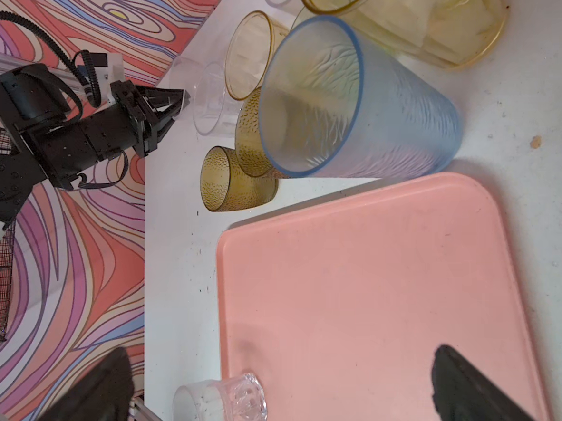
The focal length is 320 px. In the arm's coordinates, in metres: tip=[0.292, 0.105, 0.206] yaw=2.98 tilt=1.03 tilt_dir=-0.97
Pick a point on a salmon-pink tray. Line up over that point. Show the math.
Salmon-pink tray: pixel (381, 293)
Spot straight below the gripper: (496, 303)
Error right in the image ≈ -0.090 m
Error up in the image ≈ -0.001 m
Image right, in the arm's axes = (cos(yaw), sin(yaw)) = (cos(2.98), sin(2.98)) = (-0.987, 0.161)
Image up, in the arm's axes = (-sin(yaw), cos(yaw)) = (-0.161, -0.987)
Move = error right × image right + error up × image up = -0.090 × (-0.987, 0.161) + (-0.001) × (-0.161, -0.987) = (0.089, -0.014) m
Goal = tip + move = (0.292, 0.105) + (0.089, -0.014) = (0.381, 0.091) m
Length of the move = √(0.089² + (-0.014)²) = 0.090 m
Lined up before the move (within 0.02 m)? 0.090 ≥ 0.02, so no
